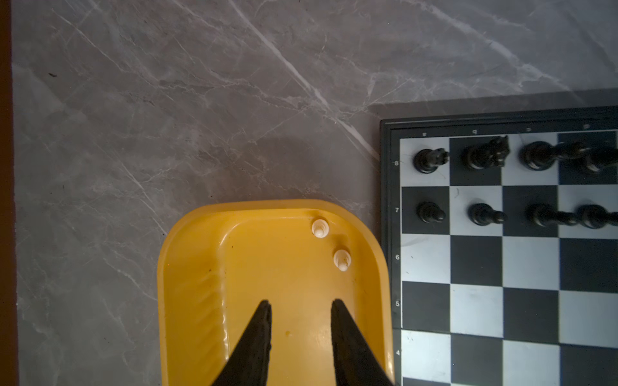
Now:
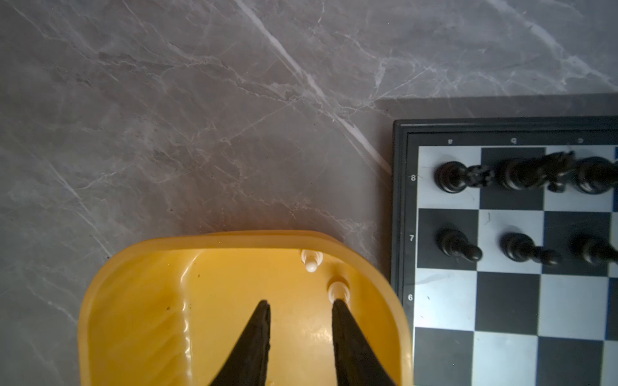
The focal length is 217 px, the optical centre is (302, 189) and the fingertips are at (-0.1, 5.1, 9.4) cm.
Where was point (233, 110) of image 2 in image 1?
[258, 118]
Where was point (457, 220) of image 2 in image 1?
[433, 195]
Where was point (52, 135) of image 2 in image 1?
[124, 142]
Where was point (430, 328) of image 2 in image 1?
[414, 281]
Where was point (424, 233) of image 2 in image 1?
[407, 206]
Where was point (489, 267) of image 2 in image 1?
[459, 231]
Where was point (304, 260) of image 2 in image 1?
[314, 230]
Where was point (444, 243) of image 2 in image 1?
[422, 213]
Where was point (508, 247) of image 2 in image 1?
[472, 214]
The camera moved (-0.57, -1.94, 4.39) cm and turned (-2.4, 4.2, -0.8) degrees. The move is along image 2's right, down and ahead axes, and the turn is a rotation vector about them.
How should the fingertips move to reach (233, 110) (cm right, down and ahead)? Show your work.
Match in image 1: (258, 118)
Lens distortion: small
Corrected for the turn = (258, 118) rotated by (2.4, -4.2, 0.8) degrees = (241, 106)
Shift in x = 241 − 233 = 8 px, too small to triangulate
Depth by eye ≈ 16.5 cm
Right of the camera ≈ -5.3 cm
Down from the camera ≈ -5.6 cm
From the fingertips = (right, down, depth) − fingertips = (-5.3, -5.6, 16.5) − (-0.1, 5.1, 9.4) = (-5.2, -10.7, 7.1) cm
Would closing now pinch that exact spot? no
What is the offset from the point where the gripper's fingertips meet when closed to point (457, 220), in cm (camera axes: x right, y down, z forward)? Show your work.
Match in image 1: (433, 195)
Lens distortion: small
Corrected for the turn = (433, 195) rotated by (2.4, -4.2, 0.8) degrees = (412, 187)
Shift in x = 412 − 457 = -45 px
Pixels from centre = 412 − 302 = 110 px
Depth = (focal length × move right − pixels from centre × move ahead) ÷ shift = (217 × (-0.57) − 110 × 4.39) ÷ (-45) = (-123.69 − 482.9) ÷ (-45) = -606.59 ÷ (-45) = 13.5 cm
Right of the camera = (x − centre x) × depth ÷ focal length = (457 − 302) × 13.5 ÷ 217 = 9.6 cm
Down from the camera = (y − centre y) × depth ÷ focal length = (220 − 189) × 13.5 ÷ 217 = 1.9 cm
From the fingertips = (right, down, depth) − fingertips = (9.6, 1.9, 13.5) − (-0.1, 5.1, 9.4) = (9.7, -3.2, 4.1) cm
Would closing now pinch that exact spot? no
